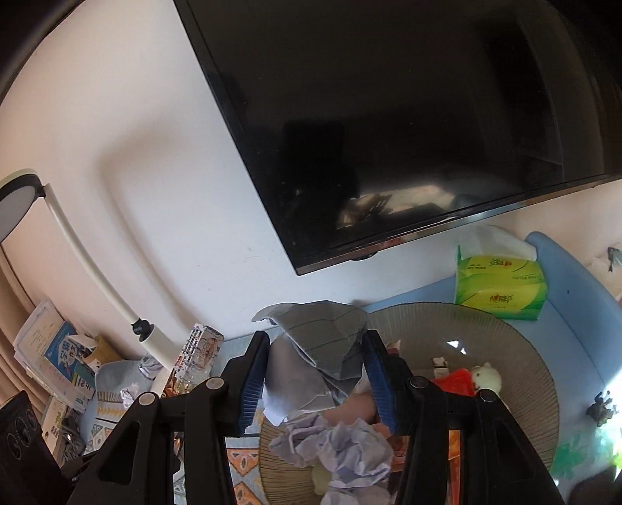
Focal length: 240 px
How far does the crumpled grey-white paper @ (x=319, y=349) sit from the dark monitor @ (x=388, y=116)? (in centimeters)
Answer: approx. 14.9 centimeters
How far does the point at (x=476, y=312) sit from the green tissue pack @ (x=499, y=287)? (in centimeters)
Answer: approx. 5.6 centimeters
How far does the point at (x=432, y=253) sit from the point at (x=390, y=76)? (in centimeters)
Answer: approx. 23.6 centimeters
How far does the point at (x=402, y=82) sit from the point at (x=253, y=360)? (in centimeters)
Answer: approx. 18.5 centimeters
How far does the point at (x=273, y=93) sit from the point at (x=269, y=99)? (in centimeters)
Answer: approx. 0.5 centimeters
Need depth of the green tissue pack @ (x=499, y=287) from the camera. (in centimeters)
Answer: approx. 20.9 centimeters
